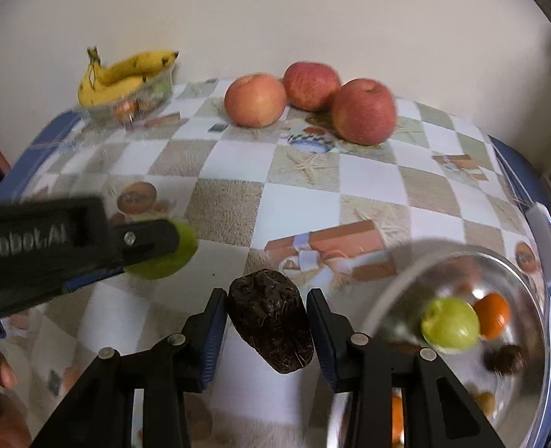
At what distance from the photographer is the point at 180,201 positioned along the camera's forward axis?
0.680ft

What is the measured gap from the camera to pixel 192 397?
0.121 metres

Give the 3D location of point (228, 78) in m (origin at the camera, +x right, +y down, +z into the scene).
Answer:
(-0.080, -0.259, 0.359)

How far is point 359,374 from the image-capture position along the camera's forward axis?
0.061 meters

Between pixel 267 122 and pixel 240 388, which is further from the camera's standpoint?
pixel 267 122

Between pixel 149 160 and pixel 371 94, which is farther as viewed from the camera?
pixel 149 160

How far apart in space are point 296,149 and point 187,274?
16.0 centimetres

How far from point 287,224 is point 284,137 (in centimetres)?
11.6

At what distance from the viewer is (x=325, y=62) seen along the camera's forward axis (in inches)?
12.21

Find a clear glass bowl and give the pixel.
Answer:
(529, 289)

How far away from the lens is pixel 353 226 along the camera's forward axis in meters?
0.184

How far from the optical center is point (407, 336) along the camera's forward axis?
0.455 ft

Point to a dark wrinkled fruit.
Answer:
(272, 324)

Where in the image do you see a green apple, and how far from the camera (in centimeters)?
[450, 322], 11.4 centimeters

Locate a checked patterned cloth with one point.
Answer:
(227, 208)

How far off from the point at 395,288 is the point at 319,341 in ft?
0.236

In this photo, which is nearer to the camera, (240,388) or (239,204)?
(240,388)

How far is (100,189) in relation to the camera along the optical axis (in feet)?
0.737

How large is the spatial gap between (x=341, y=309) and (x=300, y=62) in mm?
291

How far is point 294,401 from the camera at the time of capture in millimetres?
121

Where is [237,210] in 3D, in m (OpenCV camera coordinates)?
(-0.032, -0.011, 0.197)
